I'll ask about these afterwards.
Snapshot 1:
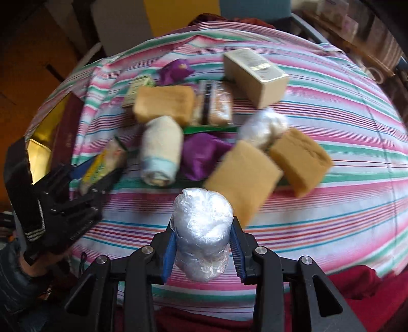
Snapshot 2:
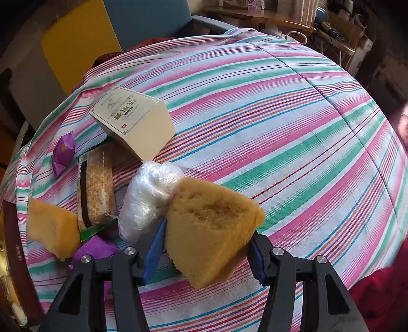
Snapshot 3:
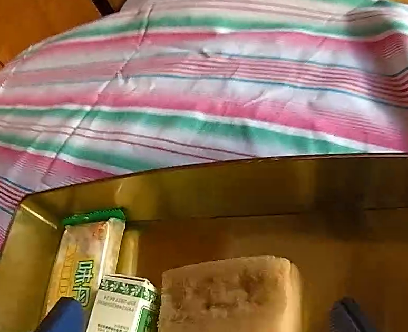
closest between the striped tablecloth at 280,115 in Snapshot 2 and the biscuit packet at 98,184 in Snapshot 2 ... the biscuit packet
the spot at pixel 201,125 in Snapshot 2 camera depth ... 17.1 cm
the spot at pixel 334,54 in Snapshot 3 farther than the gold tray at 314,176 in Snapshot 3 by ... 8.8 cm
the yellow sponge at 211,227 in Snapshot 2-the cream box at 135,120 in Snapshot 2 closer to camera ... the yellow sponge
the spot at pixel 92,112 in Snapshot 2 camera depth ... 13.9 cm
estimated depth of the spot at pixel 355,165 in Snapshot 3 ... 13.5 cm
